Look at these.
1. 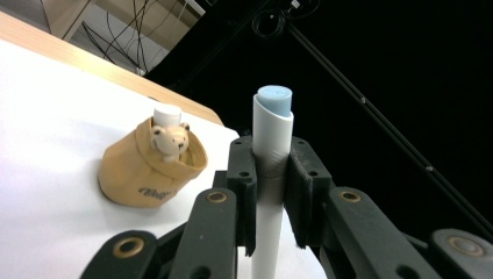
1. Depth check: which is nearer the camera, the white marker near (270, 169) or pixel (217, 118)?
the white marker near (270, 169)
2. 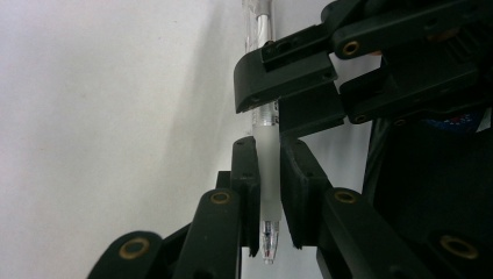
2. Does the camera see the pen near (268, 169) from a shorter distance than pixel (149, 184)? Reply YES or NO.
YES
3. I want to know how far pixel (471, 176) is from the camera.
19.9 centimetres
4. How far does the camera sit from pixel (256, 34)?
10.1 centimetres
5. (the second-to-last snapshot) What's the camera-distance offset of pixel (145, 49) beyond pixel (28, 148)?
170.7 centimetres
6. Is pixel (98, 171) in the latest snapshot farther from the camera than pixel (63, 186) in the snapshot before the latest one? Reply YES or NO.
NO
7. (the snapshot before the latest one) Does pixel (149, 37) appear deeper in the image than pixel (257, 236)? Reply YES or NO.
YES
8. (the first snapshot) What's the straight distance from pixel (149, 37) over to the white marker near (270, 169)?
186.8 centimetres
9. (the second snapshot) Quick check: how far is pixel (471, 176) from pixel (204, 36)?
23.1 centimetres
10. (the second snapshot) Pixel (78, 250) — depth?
14.1 centimetres
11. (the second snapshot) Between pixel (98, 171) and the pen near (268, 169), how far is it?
11.4 centimetres
